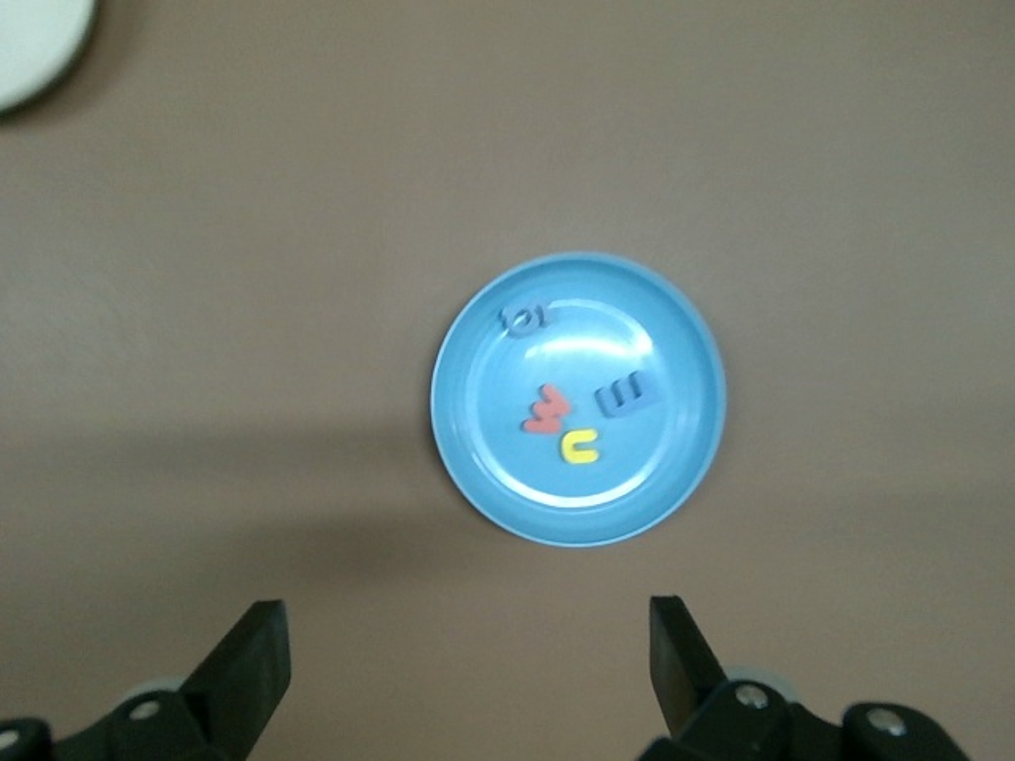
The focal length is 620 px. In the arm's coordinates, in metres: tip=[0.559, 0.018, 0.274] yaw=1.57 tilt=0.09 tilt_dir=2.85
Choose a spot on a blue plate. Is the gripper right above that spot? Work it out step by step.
Blue plate: pixel (666, 460)
Where the gripper would land: (481, 459)
Gap right in the picture ≈ 0.129 m
Gap up in the picture ≈ -0.002 m
Picture right, in the arm's axes = (cos(yaw), sin(yaw)) = (cos(1.57), sin(1.57)) = (0.001, 1.000)
Picture up, in the arm's axes = (-sin(yaw), cos(yaw)) = (-1.000, 0.001)
Move = gap right × picture right + gap up × picture up = 0.129 × (0.001, 1.000) + (-0.002) × (-1.000, 0.001) = (0.002, 0.129) m
Target = tip + move = (0.559, 0.018) + (0.002, 0.129) = (0.561, 0.147) m
Distance to move = √(0.002² + 0.129²) = 0.129 m
Lined up (within 0.02 m)? 0.129 ≥ 0.02, so no
